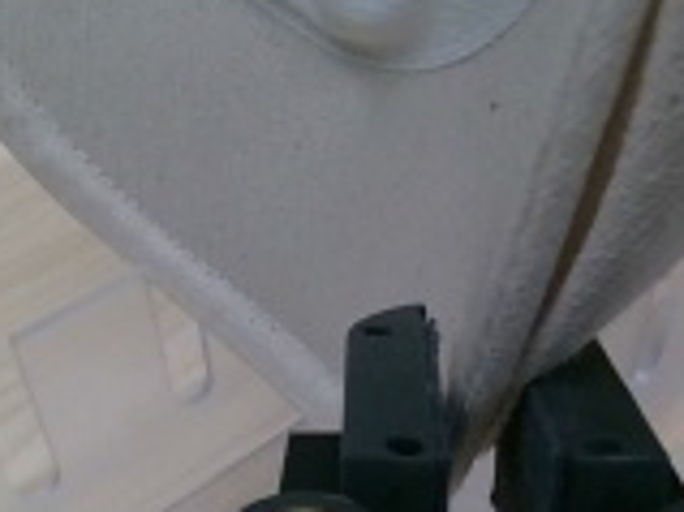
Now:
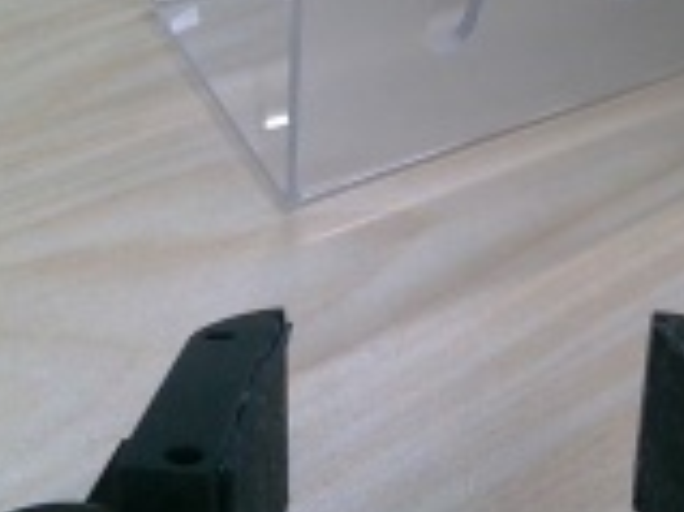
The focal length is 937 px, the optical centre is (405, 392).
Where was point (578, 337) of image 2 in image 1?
out of view
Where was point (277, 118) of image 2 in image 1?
out of view
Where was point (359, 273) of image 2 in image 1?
out of view
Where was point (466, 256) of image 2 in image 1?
out of view
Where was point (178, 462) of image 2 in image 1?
on the gripper
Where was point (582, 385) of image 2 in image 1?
out of view
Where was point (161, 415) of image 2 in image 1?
on the gripper
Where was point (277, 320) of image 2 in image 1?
on the gripper
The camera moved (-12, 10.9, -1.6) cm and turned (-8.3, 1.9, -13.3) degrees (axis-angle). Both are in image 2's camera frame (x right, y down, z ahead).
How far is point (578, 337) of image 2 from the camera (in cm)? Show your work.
Same point in image 1: out of view, so can't triangulate
Depth ≈ 16.4 cm
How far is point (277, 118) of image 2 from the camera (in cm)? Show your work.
Same point in image 1: out of view, so can't triangulate
Depth ≈ 18.4 cm
